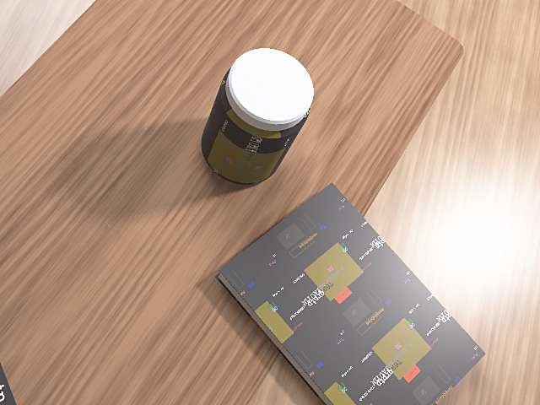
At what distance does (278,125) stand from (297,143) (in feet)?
0.43

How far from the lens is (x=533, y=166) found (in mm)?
820

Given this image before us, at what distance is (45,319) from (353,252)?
0.867ft

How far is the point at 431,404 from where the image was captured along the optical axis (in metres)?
0.67

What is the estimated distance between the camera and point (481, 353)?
0.70 meters

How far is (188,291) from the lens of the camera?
67.7 centimetres

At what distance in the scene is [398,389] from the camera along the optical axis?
67.0 cm

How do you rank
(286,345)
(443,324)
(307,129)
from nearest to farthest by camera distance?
(286,345) → (443,324) → (307,129)

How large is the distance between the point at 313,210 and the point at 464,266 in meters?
0.16

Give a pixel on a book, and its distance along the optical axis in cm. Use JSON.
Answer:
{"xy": [348, 310], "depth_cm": 68.7}

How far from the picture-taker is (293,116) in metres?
0.63

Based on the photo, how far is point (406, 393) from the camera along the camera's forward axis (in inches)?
26.37

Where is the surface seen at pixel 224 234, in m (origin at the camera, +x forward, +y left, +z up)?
(0.705, 0.040, -0.028)

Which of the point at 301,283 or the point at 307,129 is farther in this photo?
the point at 307,129

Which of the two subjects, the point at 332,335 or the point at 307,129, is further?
the point at 307,129

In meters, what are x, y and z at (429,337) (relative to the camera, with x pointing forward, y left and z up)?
(0.695, -0.136, -0.115)

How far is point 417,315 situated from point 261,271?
142 millimetres

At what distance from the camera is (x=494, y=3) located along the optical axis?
896 millimetres
